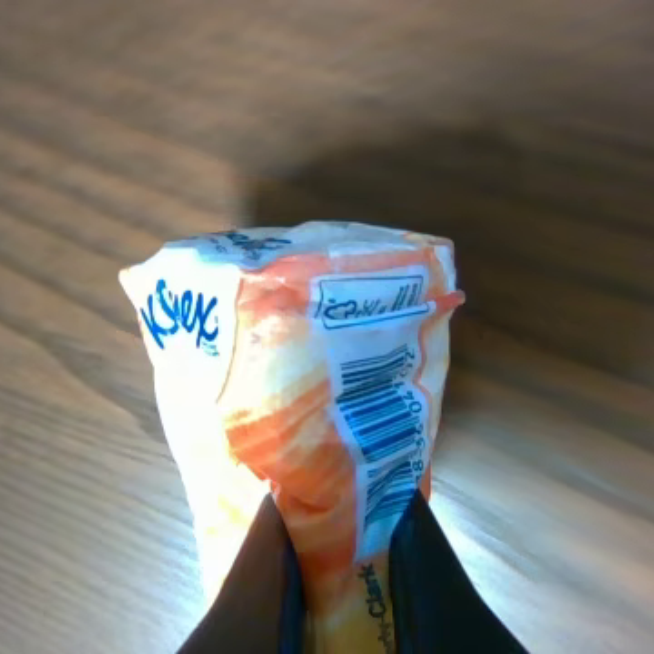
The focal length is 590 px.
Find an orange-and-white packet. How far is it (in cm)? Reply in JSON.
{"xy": [295, 315], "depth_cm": 7.8}
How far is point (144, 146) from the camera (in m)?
0.138
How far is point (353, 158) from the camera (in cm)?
12.5
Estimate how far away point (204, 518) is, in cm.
10.5
